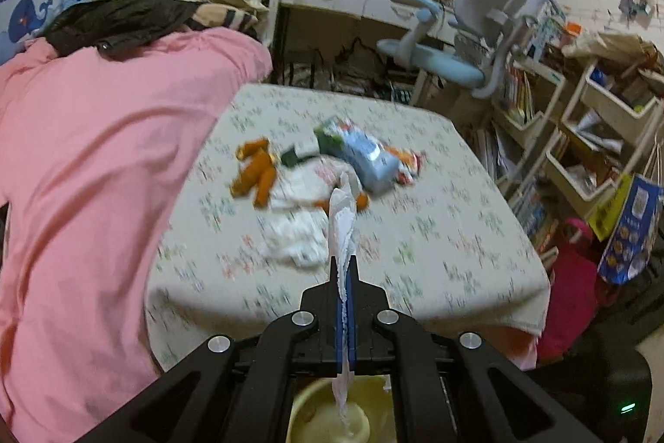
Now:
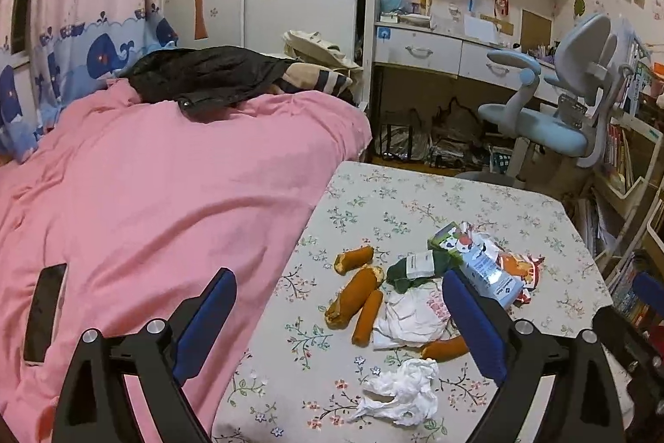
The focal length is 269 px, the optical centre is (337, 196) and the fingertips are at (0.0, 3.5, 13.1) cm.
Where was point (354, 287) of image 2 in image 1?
[253, 167]
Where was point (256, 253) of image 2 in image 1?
[171, 150]
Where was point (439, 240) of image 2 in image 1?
[322, 127]
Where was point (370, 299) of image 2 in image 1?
[266, 173]
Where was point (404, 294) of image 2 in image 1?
[294, 168]
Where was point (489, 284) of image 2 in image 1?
[369, 160]
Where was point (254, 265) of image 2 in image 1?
[169, 159]
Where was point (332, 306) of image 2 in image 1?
[235, 182]
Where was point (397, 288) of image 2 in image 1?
[289, 166]
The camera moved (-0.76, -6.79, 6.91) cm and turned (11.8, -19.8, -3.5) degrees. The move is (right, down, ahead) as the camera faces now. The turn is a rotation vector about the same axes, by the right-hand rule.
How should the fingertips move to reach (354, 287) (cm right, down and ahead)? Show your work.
In image 1: (253, 167)
Lens distortion: too large to triangulate
Depth by eye ≈ 26.7 cm
Right of the camera ≈ 1.8 cm
Down from the camera ≈ 9.4 cm
From the fingertips = (right, down, depth) − fingertips = (1.8, 9.4, 26.7) − (0.0, 3.5, 13.1) = (1.8, 5.9, 13.6) cm
Is that point where the fingertips would close? no
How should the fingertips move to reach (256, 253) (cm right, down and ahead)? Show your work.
In image 1: (171, 150)
Lens distortion: too large to triangulate
Depth by eye ≈ 29.3 cm
Right of the camera ≈ -9.3 cm
Down from the camera ≈ 6.5 cm
From the fingertips = (right, down, depth) − fingertips = (-9.3, 6.5, 29.3) − (0.0, 3.5, 13.1) = (-9.3, 3.0, 16.2) cm
Is that point where the fingertips would close? no
